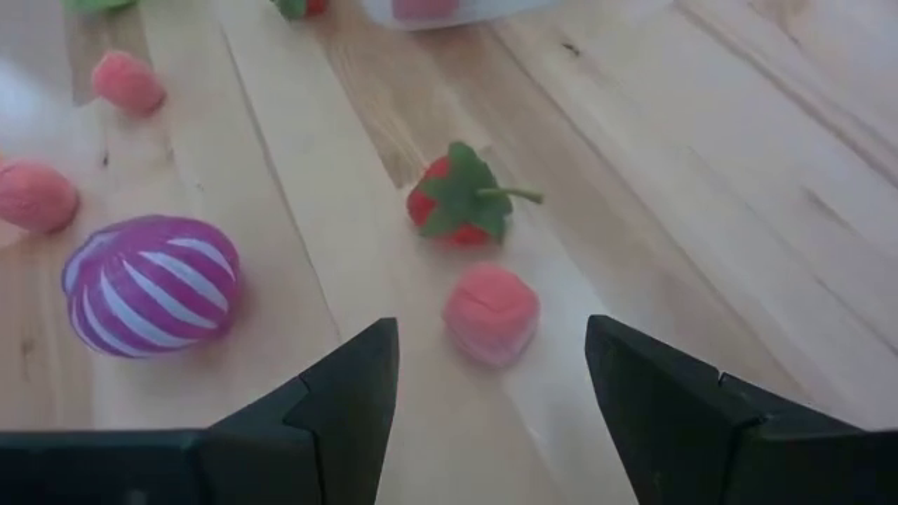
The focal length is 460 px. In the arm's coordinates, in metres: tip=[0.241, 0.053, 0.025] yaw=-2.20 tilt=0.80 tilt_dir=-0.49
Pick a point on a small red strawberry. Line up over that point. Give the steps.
Small red strawberry: at (456, 204)
Spot straight below the gripper: (501, 364)
Gap right in the image ~ -0.013 m
Gap up in the image ~ 0.050 m
Image right, in the arm's axes = (cos(yaw), sin(yaw)) = (cos(-2.20), sin(-2.20)) = (-0.589, -0.808)
Image up, in the arm's axes = (-sin(yaw), cos(yaw)) = (0.808, -0.589)
Move = gap right * image right + gap up * image up = -0.013 * (-0.589, -0.808) + 0.050 * (0.808, -0.589) = (0.048, -0.019) m
New position = tip + move = (0.241, 0.053) + (0.048, -0.019) = (0.289, 0.034) m
Distance to move = sqrt(0.048**2 + (-0.019)**2) = 0.052 m
Lined up before the move (within 0.02 m)? 0.052 >= 0.02, so no
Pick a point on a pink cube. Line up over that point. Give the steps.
Pink cube: at (491, 313)
Spot straight below the gripper: (501, 364)
Gap right in the image ~ -0.002 m
Gap up in the image ~ 0.013 m
Image right, in the arm's axes = (cos(yaw), sin(yaw)) = (cos(-2.20), sin(-2.20)) = (-0.589, -0.808)
Image up, in the arm's axes = (-sin(yaw), cos(yaw)) = (0.808, -0.589)
Move = gap right * image right + gap up * image up = -0.002 * (-0.589, -0.808) + 0.013 * (0.808, -0.589) = (0.012, -0.006) m
New position = tip + move = (0.241, 0.053) + (0.012, -0.006) = (0.253, 0.047) m
Distance to move = sqrt(0.012**2 + (-0.006)**2) = 0.013 m
Lined up before the move (within 0.02 m)? 0.013 < 0.02, so yes
